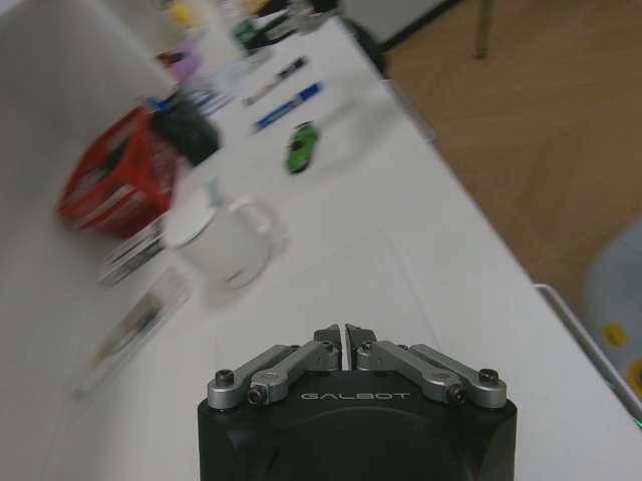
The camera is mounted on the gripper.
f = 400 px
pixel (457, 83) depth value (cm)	177.6
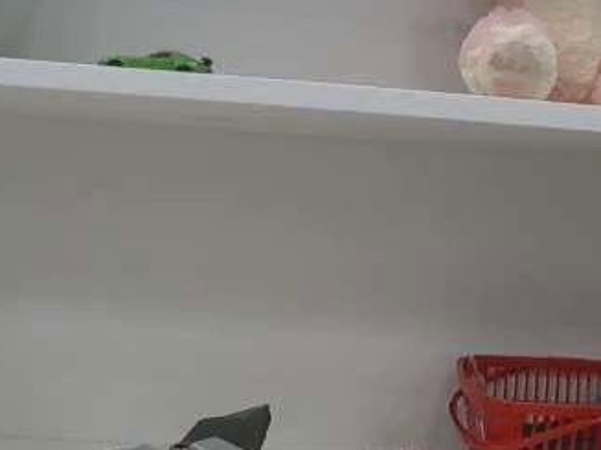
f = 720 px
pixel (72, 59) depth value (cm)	75.5
